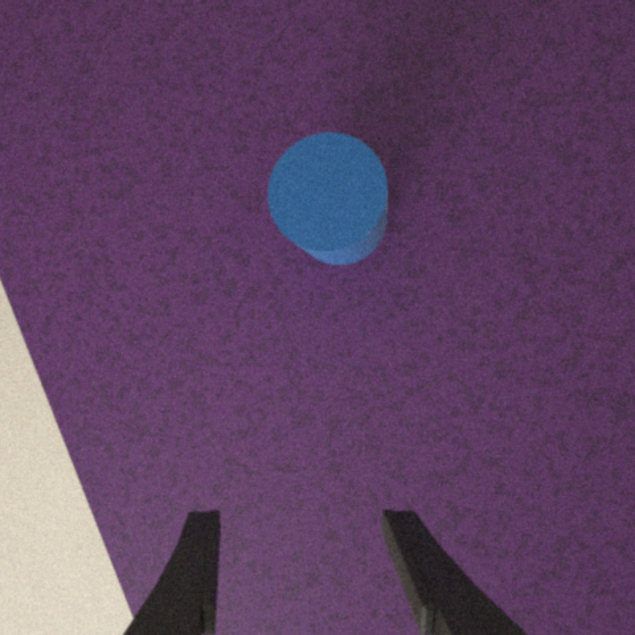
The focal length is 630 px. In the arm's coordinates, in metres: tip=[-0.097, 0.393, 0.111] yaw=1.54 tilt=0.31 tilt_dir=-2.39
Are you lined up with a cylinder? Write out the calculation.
Cylinder: at (330, 197)
Going straight down, the gripper lands at: (344, 412)
Error right in the image ≈ 0.000 m
Error up in the image ≈ 0.067 m
Image right, in the arm's axes = (cos(yaw), sin(yaw)) = (cos(1.54), sin(1.54)) = (0.031, 1.000)
Image up, in the arm's axes = (-sin(yaw), cos(yaw)) = (-1.000, 0.031)
Move = error right * image right + error up * image up = 0.000 * (0.031, 1.000) + 0.067 * (-1.000, 0.031) = (-0.067, 0.002) m
New position = tip + move = (-0.097, 0.393) + (-0.067, 0.002) = (-0.164, 0.395) m
Distance to move = sqrt((-0.067)^2 + 0.002^2) = 0.067 m
Lined up (within 0.02 m)? 0.067 >= 0.02, so no
